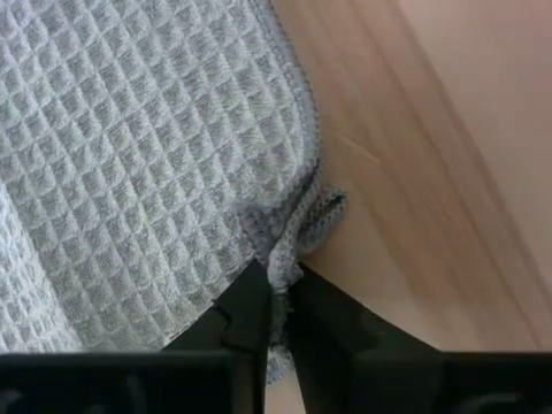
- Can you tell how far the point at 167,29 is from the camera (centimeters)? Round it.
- Approx. 10 centimeters
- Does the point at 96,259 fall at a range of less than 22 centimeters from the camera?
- Yes
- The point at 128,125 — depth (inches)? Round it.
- Approx. 4 inches
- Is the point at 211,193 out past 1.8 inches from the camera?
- Yes
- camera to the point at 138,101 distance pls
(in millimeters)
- Approx. 99 millimeters
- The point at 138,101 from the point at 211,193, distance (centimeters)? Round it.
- Approx. 3 centimeters
